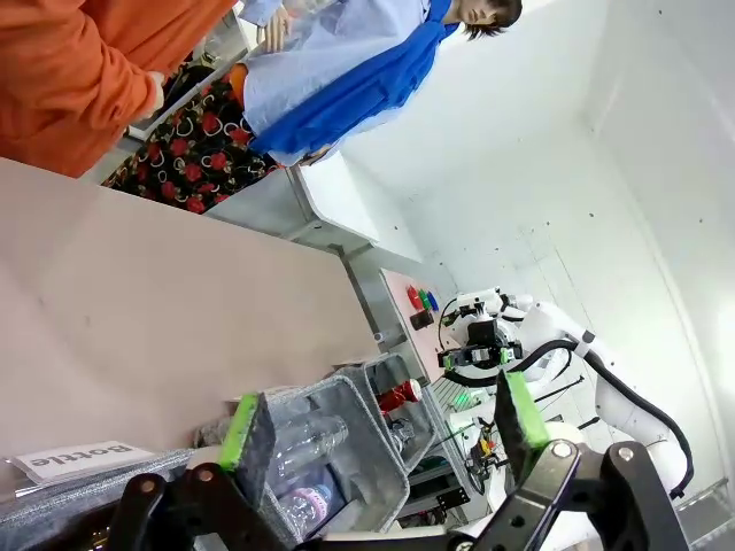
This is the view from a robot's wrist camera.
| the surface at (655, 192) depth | 8 feet |
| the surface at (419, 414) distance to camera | 3 feet |
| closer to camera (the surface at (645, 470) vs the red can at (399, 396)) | the surface at (645, 470) |
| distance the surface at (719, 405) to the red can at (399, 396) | 12 feet |
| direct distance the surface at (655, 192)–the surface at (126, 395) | 11 feet |
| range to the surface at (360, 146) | 9 feet |
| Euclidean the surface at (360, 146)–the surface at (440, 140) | 2 feet |
